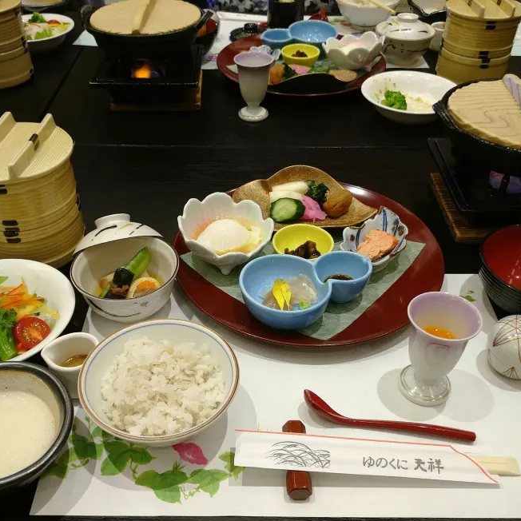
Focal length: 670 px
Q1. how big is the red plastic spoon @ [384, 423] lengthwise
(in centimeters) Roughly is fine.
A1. 14

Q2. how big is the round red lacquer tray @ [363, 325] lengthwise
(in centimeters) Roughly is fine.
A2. 24

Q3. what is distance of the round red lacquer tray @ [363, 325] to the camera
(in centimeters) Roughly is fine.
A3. 62

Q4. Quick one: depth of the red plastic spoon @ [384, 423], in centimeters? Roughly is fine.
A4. 55

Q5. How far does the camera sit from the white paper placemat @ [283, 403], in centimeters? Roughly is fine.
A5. 58

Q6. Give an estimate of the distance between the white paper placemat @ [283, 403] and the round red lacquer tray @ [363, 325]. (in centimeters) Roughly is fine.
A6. 11

